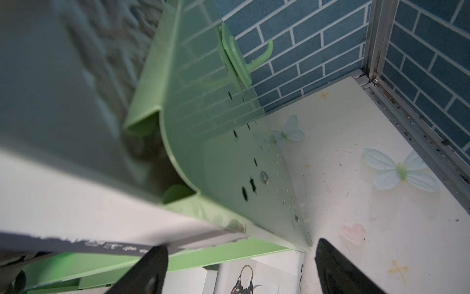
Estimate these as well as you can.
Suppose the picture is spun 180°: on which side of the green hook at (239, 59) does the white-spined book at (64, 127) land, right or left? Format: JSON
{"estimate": "right"}

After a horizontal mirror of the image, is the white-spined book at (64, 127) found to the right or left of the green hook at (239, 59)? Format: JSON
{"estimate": "right"}

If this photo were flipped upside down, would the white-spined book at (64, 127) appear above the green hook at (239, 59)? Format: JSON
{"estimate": "yes"}

